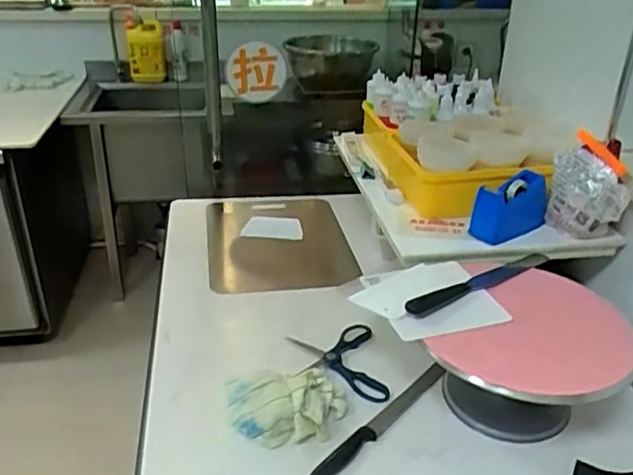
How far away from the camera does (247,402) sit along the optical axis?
2.631 feet

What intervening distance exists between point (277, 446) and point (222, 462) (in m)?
0.072

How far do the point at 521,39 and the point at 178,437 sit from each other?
1.065 m

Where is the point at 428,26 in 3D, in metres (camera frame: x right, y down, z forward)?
(0.453, -0.850, 2.413)

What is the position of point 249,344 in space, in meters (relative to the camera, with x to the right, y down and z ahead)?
(-0.105, 0.167, 0.936)

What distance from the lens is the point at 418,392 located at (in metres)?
0.883

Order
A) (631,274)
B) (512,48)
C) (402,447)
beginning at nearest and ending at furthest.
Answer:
(402,447)
(631,274)
(512,48)

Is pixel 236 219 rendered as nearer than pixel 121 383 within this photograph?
Yes

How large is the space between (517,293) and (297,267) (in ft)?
1.615

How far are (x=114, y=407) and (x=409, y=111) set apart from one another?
125.3 cm

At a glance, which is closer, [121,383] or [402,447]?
[402,447]

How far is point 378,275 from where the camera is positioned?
899 mm

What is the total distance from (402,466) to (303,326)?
296 millimetres

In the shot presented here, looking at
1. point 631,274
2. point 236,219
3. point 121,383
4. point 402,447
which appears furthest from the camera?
point 121,383

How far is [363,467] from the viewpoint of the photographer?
748mm

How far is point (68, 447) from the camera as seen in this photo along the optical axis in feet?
5.831

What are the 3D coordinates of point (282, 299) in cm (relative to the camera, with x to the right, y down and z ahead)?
(-6.1, 11.1, 106.8)

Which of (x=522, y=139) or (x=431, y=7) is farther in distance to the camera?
(x=431, y=7)

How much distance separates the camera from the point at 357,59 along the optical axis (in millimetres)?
2422

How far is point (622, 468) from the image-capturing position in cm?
75.1

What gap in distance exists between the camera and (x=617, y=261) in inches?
40.05

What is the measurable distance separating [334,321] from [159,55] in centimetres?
199.9

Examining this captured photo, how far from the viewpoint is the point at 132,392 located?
1.825 m
